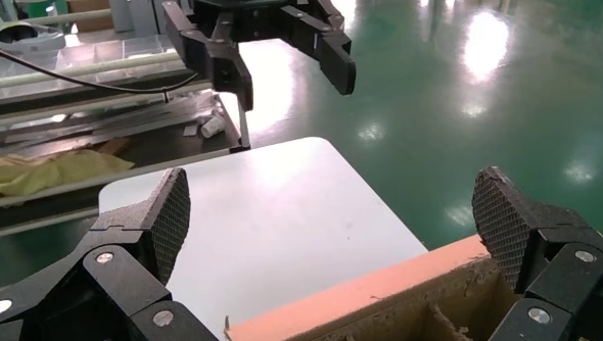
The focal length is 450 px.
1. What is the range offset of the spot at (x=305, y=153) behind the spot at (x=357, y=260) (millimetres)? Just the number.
300
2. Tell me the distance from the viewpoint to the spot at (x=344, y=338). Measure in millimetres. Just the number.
416
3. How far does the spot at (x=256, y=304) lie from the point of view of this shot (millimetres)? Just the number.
748
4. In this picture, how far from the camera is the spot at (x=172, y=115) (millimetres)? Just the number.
1928
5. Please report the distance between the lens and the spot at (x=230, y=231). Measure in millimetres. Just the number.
899
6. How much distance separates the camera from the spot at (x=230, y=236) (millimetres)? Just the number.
888
